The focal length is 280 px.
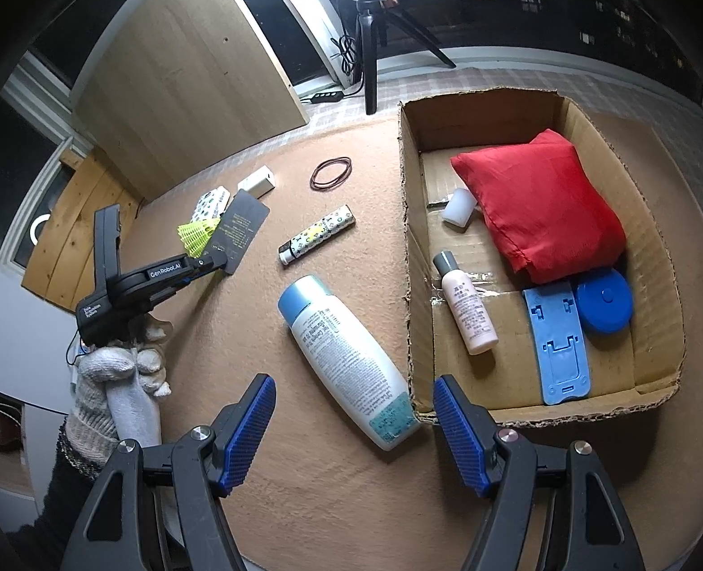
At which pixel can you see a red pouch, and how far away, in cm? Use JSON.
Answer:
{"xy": [541, 205], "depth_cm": 14.6}

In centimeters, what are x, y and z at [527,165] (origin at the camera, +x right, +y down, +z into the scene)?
(12.2, -8.7, 15.4)

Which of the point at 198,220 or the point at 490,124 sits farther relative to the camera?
the point at 198,220

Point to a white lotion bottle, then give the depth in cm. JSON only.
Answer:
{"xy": [346, 352], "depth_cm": 17.9}

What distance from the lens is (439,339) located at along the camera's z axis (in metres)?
0.179

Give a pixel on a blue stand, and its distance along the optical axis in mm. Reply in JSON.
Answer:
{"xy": [558, 340], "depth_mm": 137}

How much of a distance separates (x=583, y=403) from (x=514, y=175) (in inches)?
6.13

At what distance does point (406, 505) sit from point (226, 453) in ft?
0.481

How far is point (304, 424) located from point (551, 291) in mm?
204

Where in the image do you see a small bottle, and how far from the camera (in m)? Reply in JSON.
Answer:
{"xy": [464, 304], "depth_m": 0.160}

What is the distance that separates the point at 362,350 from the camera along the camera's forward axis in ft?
0.588

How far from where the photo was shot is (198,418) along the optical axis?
0.240 metres

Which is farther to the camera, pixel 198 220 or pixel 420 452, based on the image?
pixel 198 220

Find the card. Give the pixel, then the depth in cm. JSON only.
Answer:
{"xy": [242, 228], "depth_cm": 30.9}

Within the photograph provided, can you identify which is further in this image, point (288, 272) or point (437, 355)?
point (288, 272)

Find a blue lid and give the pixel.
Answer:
[604, 300]

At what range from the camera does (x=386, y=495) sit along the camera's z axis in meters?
0.150

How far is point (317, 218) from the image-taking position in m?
0.281

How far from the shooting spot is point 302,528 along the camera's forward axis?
15.6 cm

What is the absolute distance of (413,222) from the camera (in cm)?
17.1

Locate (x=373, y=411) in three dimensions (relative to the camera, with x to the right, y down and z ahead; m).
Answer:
(0.014, 0.078, 0.159)

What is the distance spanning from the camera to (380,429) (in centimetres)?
15.4

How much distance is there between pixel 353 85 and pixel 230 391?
500mm
